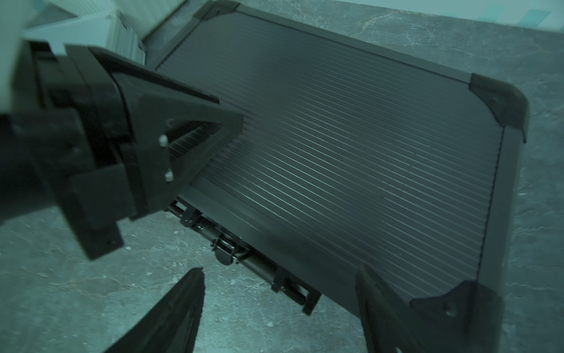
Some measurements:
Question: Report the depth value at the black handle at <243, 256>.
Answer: 15.6 centimeters.

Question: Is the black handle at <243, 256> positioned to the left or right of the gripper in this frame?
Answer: Left.

